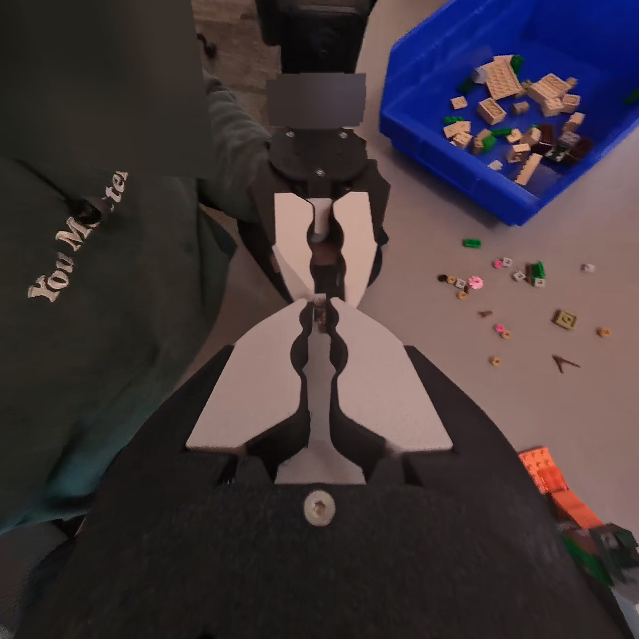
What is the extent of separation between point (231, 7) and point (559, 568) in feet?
8.762

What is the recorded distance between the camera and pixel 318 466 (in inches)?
10.13

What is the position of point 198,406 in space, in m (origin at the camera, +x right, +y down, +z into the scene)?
(-0.033, 0.024, 0.073)

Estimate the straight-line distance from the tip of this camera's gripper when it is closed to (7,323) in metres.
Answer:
0.203

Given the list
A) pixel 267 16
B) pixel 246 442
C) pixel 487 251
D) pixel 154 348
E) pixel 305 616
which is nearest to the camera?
pixel 305 616

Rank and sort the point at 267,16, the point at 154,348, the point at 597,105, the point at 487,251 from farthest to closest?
the point at 267,16
the point at 597,105
the point at 487,251
the point at 154,348

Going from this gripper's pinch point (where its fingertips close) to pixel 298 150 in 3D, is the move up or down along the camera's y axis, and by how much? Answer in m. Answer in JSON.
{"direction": "up", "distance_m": 0.114}

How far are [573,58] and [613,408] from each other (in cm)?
45.2

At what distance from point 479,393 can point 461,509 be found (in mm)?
250

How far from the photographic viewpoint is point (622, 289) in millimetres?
273

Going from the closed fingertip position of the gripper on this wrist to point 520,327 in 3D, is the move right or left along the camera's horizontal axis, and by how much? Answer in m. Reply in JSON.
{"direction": "right", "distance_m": 0.205}

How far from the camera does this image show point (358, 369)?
0.281 ft

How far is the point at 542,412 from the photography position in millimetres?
250

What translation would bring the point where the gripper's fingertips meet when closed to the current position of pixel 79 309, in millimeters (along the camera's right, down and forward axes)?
(-183, 1, 60)

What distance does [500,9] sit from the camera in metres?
0.321

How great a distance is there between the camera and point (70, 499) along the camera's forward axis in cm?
29.1

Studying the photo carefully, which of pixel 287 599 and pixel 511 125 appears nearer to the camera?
pixel 287 599

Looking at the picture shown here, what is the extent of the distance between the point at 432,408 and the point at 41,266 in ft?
0.830

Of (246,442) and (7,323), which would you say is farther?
(7,323)

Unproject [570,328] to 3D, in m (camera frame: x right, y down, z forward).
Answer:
(0.247, 0.009, 0.264)

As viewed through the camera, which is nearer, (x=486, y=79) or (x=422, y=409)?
(x=422, y=409)

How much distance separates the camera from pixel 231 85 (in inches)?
58.97

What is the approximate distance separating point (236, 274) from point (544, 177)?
1.265 ft

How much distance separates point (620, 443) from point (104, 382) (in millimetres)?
455

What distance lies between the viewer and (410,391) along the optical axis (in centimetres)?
7.8

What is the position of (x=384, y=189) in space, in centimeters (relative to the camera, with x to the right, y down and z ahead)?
(4.7, -9.5, 19.4)

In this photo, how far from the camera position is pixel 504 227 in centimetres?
30.6
